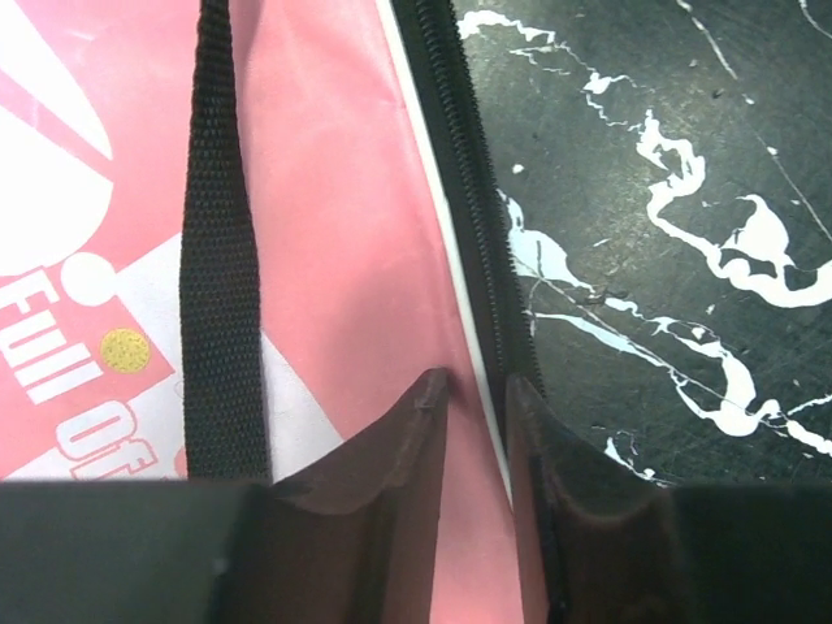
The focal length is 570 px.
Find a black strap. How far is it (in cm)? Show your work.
Position in the image: (219, 272)
Edges: (182, 241), (253, 238)
Size in the image = √((253 − 182)² + (241 − 238)²) = 71 px
Physical size ≈ 1.6 cm
Distance = focal length × physical size / size in the image = 570 × 1.6 / 71 = 12.8 cm
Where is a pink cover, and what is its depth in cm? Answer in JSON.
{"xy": [65, 74], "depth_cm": 12.6}
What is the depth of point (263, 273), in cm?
14.0
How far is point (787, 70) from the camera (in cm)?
14.0
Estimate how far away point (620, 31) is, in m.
0.136
